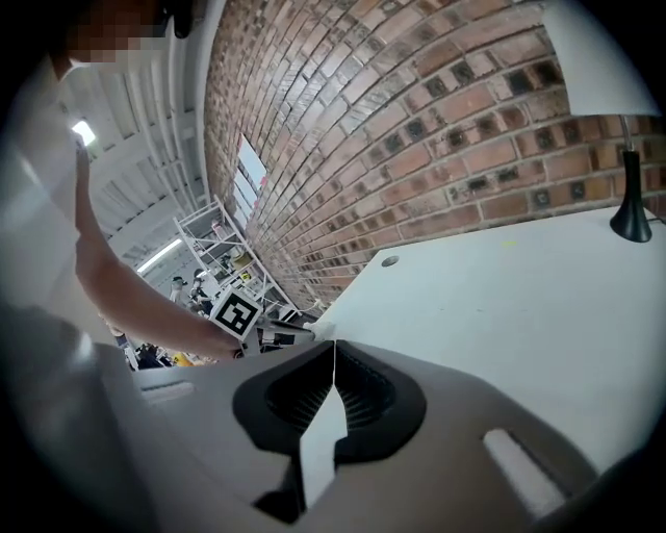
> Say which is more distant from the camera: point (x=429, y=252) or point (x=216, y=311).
point (x=429, y=252)
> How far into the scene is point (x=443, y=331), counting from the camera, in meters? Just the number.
0.191
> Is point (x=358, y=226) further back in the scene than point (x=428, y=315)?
yes
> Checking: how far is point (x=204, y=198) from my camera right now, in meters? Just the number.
2.559
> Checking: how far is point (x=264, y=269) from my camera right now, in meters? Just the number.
2.019
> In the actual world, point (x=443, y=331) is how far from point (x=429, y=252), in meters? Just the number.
0.248
